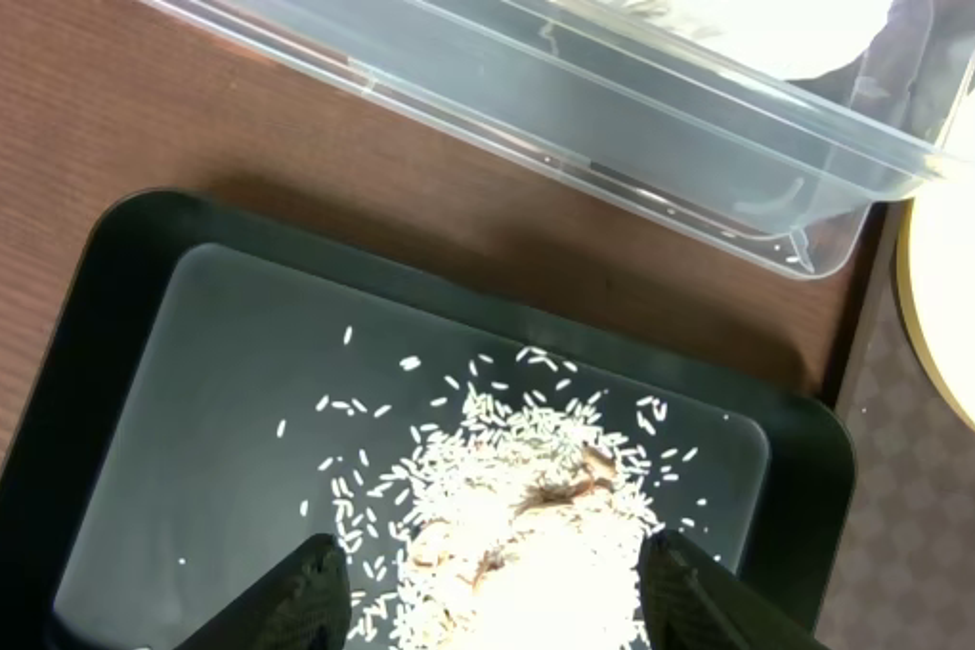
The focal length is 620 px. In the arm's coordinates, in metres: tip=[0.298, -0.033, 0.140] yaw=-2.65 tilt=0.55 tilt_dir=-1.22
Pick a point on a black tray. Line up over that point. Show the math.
Black tray: pixel (197, 354)
Where the gripper would land: (454, 465)
Gap right in the image ≈ -0.099 m
Gap up in the image ≈ 0.042 m
Image right, in the arm's axes = (cos(yaw), sin(yaw)) = (cos(-2.65), sin(-2.65)) = (-0.882, -0.472)
Image up, in the arm's axes = (-sin(yaw), cos(yaw)) = (0.472, -0.882)
Move = gap right · image right + gap up · image up = -0.099 · (-0.882, -0.472) + 0.042 · (0.472, -0.882) = (0.107, 0.010) m
Target = tip + move = (0.298, -0.033) + (0.107, 0.010) = (0.405, -0.023) m
Length of the move = √(0.107² + 0.010²) = 0.107 m
Already lined up (within 0.02 m)? 0.107 ≥ 0.02, so no
